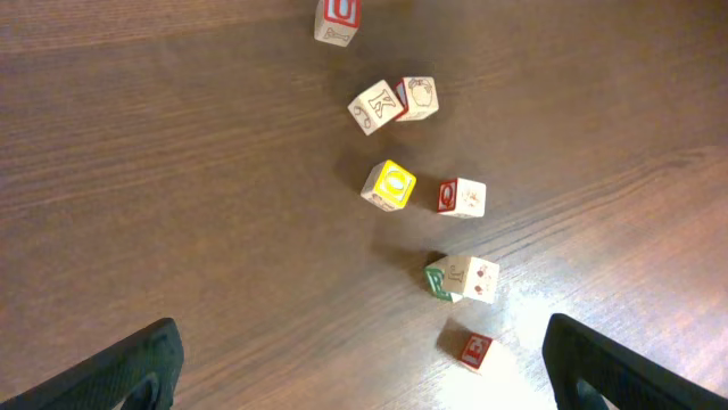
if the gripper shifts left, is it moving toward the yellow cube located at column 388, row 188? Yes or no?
no
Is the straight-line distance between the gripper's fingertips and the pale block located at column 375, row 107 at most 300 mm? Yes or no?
yes
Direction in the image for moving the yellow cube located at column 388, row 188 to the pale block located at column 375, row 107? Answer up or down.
up
